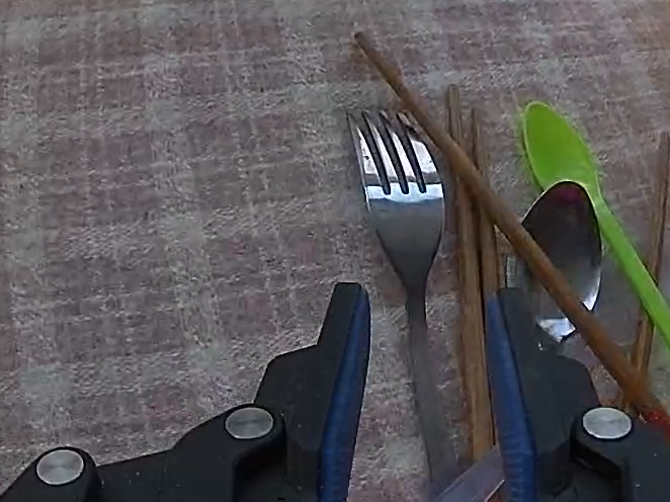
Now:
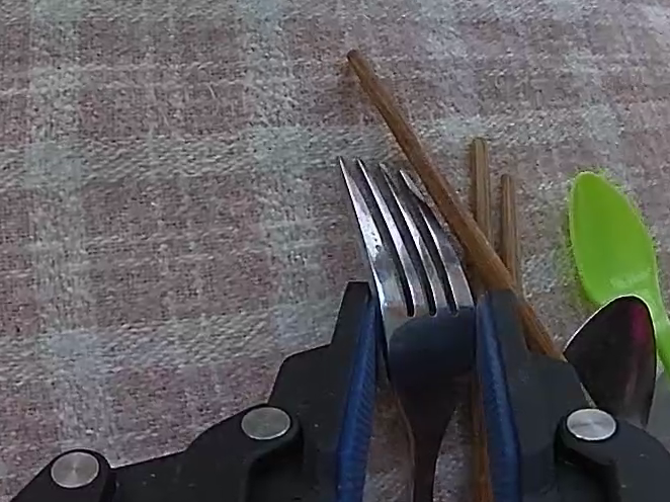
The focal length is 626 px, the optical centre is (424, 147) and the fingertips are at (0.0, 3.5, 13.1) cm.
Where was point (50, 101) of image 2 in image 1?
[159, 76]
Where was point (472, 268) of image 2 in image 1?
[448, 164]
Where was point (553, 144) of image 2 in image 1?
[511, 87]
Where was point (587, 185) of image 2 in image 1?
[536, 112]
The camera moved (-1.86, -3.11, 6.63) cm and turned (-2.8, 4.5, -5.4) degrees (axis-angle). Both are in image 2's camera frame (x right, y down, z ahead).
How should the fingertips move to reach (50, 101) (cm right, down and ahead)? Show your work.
In image 1: (159, 76)
Lens distortion: too large to triangulate
Depth by eye ≈ 11.5 cm
Right of the camera ≈ -7.9 cm
Down from the camera ≈ -1.0 cm
Offset = (right, down, depth) − fingertips = (-7.9, -1.0, 11.5) − (0.0, 3.5, 13.1) = (-7.9, -4.5, -1.6) cm
Between the fingers? no
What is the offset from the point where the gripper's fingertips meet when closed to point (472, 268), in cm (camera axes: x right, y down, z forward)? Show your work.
In image 1: (448, 164)
Lens distortion: small
Without the rotation = (448, 164) rotated by (2.8, -4.5, 5.4) degrees = (399, 133)
Parallax in y = 133 − 268 = -135 px
Pixels from centre = 133 − 147 = -14 px
Depth = (focal length × move down − pixels from centre × move ahead) / parallax = (626 × (-3.11) − (-14) × 6.63) / (-135) = (-1946.86 − (-92.82)) / (-135) = -1854.04 / (-135) = 13.7 cm
Right of the camera = (x − centre x) × depth / focal length = (472 − 424) × 13.7 / 626 = 1.1 cm
Down from the camera = (y − centre y) × depth / focal length = (268 − 147) × 13.7 / 626 = 2.6 cm
Offset = (right, down, depth) − fingertips = (1.1, 2.6, 13.7) − (0.0, 3.5, 13.1) = (1.1, -0.9, 0.6) cm
Between the fingers? maybe
